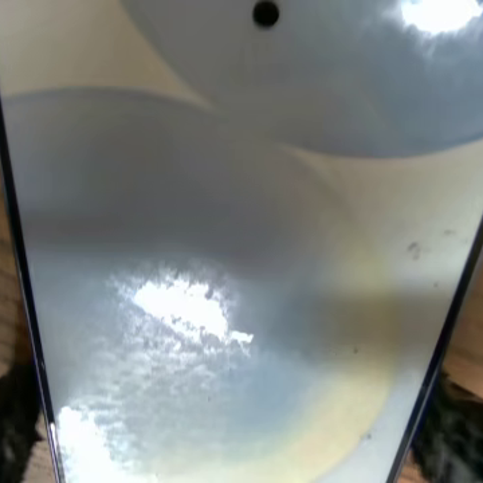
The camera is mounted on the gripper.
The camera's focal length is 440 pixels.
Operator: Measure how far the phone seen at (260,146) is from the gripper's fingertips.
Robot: 5.8 cm.
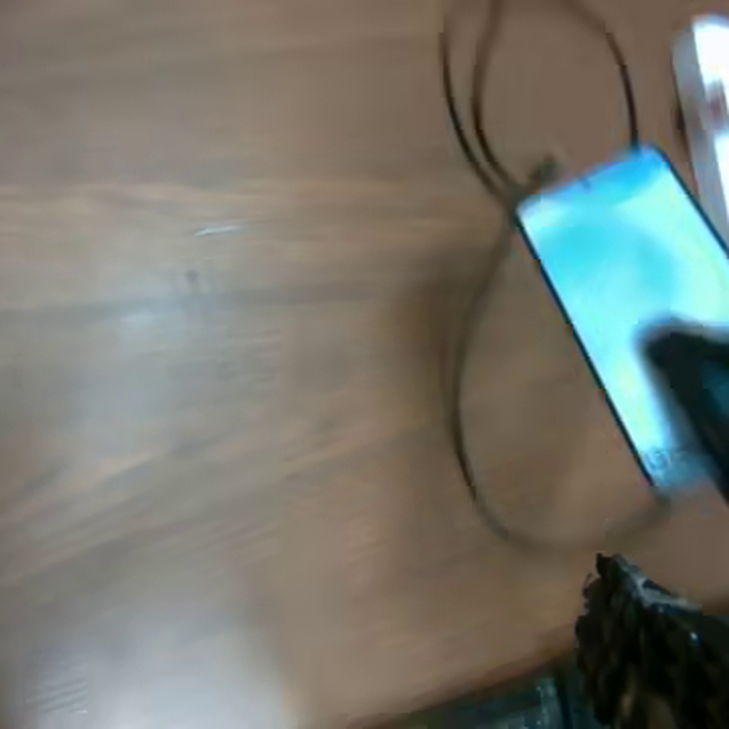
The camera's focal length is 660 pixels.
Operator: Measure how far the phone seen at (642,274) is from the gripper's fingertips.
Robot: 28.7 cm.
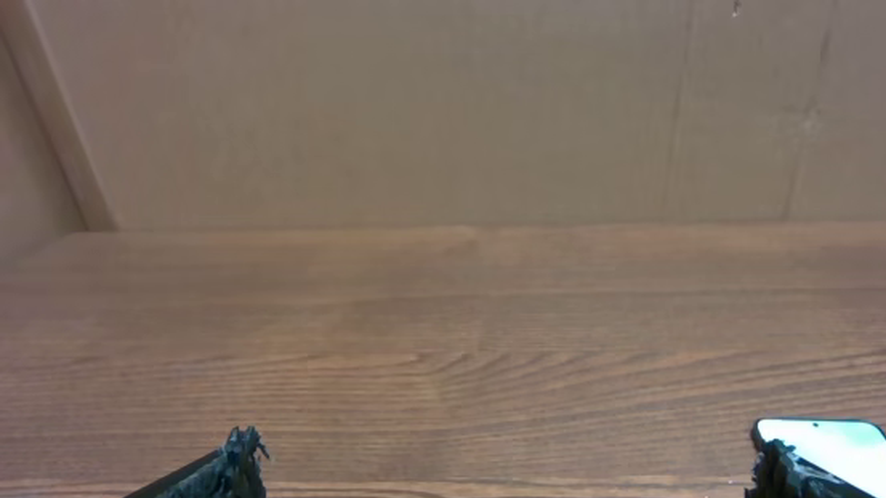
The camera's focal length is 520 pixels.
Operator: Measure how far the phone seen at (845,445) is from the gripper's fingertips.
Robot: 29.3 cm.
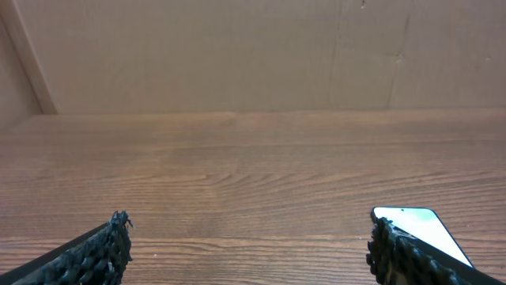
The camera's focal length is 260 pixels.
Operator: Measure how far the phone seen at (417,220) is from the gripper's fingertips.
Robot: 29.3 cm.
